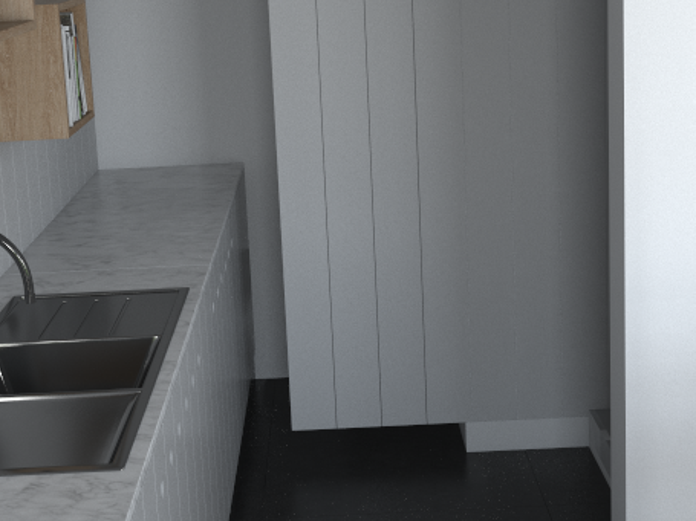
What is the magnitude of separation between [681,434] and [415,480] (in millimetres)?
1271

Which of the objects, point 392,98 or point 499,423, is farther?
point 499,423

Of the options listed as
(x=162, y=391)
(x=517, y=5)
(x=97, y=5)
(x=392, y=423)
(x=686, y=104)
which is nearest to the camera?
(x=162, y=391)

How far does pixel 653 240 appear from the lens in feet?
10.6

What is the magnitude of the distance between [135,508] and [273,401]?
299 centimetres

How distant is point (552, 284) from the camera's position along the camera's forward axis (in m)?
4.50

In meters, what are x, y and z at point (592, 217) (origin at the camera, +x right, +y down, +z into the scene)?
(0.80, -0.14, 4.45)

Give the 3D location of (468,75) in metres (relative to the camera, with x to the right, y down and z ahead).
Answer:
(0.39, -0.60, 4.33)

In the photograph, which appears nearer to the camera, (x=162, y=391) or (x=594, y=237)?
(x=162, y=391)

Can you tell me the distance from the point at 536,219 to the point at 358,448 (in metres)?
1.01

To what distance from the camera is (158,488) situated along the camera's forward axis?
98.4 inches

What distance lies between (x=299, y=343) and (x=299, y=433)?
489 mm

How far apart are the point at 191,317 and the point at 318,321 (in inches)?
52.7

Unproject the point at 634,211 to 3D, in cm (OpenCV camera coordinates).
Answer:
(68, -12, 321)

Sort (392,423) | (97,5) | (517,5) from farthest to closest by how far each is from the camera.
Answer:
(97,5)
(392,423)
(517,5)

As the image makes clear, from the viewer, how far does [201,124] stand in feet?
17.1

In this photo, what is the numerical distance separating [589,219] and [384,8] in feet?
3.17

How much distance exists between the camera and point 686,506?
340cm

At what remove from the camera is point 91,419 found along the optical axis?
2.70m

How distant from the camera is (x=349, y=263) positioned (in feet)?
14.7

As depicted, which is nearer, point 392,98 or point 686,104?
point 686,104

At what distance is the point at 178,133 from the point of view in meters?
5.23

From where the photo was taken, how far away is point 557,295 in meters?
4.51
